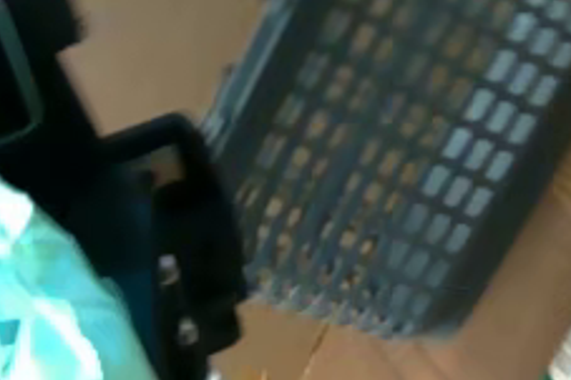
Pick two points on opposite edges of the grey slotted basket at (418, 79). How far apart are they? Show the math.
Actual size ≈ 27.8 cm
Edge pixels: (261, 22), (542, 189)
Size in pixels = √((542 − 261)² + (189 − 22)²) = 327 px
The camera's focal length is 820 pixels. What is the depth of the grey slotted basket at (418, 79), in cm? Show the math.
Distance from the camera = focal length × actual size ÷ size in pixels = 820 × 27.8 ÷ 327 = 69.7 cm
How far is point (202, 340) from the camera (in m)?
0.231
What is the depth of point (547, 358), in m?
0.605
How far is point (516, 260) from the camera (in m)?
0.718
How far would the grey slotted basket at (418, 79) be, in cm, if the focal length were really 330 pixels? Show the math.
Distance from the camera = focal length × actual size ÷ size in pixels = 330 × 27.8 ÷ 327 = 28.1 cm
